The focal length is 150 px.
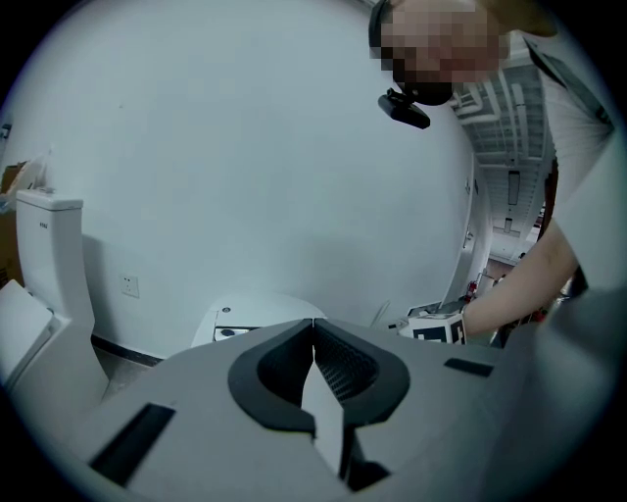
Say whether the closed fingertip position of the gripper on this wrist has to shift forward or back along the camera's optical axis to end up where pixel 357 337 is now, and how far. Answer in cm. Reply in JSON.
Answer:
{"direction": "back", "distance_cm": 3.3}

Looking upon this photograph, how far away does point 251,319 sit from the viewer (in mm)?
326

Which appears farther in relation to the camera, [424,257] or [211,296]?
[424,257]

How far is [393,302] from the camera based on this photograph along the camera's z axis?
794 millimetres

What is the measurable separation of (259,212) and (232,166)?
0.157 metres

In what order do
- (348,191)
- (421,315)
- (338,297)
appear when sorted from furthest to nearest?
(338,297) > (348,191) > (421,315)

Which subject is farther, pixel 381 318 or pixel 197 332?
pixel 381 318

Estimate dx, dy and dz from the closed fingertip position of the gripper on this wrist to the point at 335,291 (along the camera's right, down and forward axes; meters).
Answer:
(0.081, 0.122, 0.488)

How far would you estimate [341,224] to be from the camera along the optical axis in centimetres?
53.3

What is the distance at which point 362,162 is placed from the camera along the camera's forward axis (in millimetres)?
503

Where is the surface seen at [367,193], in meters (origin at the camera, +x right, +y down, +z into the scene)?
(0.212, -0.221, 0.545)

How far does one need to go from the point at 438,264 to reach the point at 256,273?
1.248 m

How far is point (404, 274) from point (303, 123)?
864 millimetres

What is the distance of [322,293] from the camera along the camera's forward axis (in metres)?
0.575

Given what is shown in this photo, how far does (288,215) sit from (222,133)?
320 millimetres

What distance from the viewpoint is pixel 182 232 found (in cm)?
34.7

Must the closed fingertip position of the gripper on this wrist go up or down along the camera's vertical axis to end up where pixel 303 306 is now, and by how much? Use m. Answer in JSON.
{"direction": "down", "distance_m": 0.138}

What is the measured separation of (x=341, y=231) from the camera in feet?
1.773

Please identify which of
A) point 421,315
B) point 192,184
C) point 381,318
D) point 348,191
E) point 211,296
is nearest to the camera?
point 421,315

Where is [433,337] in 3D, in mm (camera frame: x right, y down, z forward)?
(158, 117, 147)

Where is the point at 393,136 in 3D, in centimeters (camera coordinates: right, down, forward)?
(35.6, -50.9, 52.4)

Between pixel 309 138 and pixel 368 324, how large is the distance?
35.72 inches

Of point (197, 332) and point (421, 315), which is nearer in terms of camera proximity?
point (421, 315)

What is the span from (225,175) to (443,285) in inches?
68.38

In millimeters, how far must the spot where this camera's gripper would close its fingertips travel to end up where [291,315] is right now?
328

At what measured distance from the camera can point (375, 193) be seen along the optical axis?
0.558 meters

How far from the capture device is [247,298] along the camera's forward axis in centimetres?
41.1
